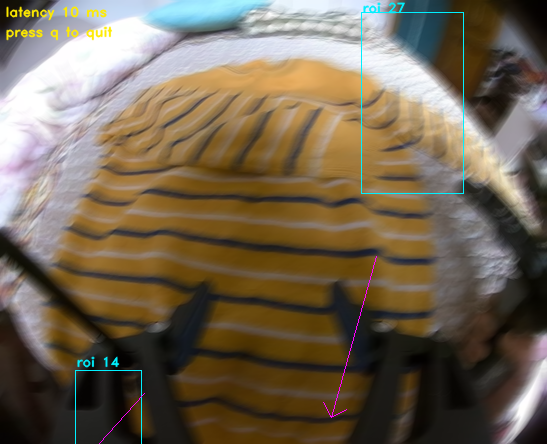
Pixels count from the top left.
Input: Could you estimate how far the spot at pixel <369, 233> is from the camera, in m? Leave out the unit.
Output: 0.141
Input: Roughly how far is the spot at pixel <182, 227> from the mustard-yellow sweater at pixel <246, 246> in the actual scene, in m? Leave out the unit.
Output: 0.055
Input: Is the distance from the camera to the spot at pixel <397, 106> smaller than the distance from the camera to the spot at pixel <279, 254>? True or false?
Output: False
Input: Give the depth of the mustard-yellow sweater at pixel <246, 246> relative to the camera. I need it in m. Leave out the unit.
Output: 0.150
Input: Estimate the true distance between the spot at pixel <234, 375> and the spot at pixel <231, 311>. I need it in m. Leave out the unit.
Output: 0.043
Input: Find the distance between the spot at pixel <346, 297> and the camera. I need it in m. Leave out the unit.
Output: 0.093
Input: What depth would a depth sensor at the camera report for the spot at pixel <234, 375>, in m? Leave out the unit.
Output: 0.108
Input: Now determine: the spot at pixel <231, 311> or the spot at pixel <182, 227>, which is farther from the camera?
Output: spot at pixel <182, 227>
